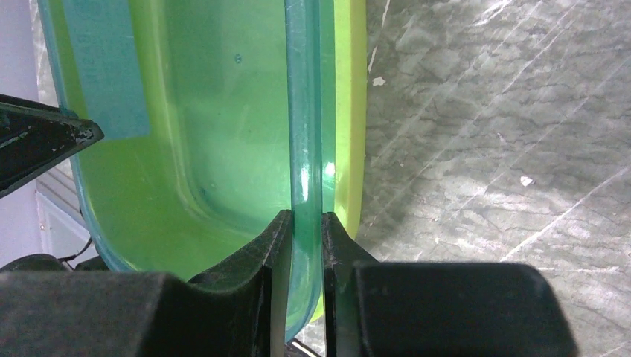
the lime green container @ (217,85) lateral offset from jaws - Left 3 inches
the lime green container @ (217,85) forward distance from tips along the tool axis - 7 inches
